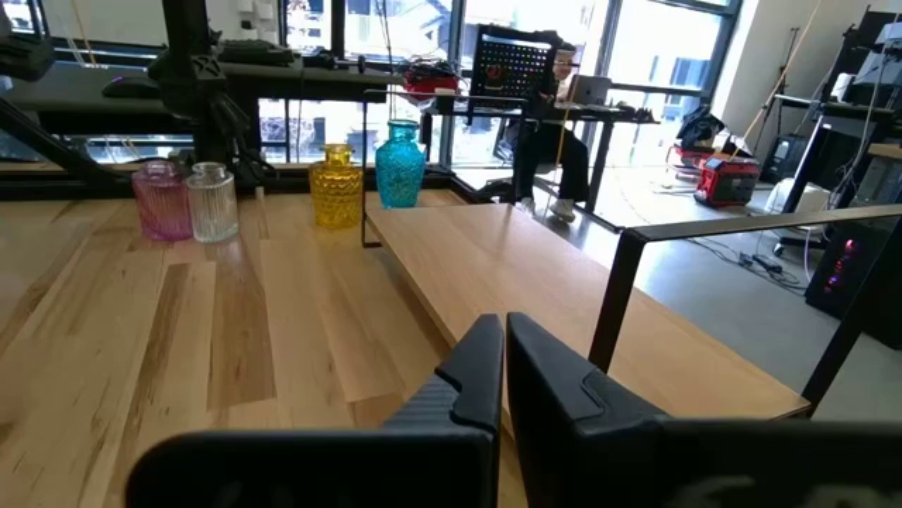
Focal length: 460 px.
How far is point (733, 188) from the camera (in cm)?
399.1
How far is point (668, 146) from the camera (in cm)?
461.8
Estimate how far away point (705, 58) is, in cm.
430.2
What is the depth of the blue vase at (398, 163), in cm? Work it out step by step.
True size ≈ 6.7 cm
Edges: (377, 165), (425, 162)
Size in the image = √((425 - 377)² + (165 - 162)²) = 48 px
Distance = focal length × true size / size in the image = 460 × 6.7 / 48 = 64.2 cm
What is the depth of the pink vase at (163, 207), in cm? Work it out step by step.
True size ≈ 8.8 cm
Edges: (153, 162), (171, 240)
Size in the image = √((171 - 153)² + (240 - 162)²) = 80 px
Distance = focal length × true size / size in the image = 460 × 8.8 / 80 = 50.6 cm
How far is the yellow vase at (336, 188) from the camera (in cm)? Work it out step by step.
True size ≈ 11.4 cm
Edges: (336, 144), (336, 227)
Size in the image = 227 - 144 = 83 px
Distance = focal length × true size / size in the image = 460 × 11.4 / 83 = 63.2 cm
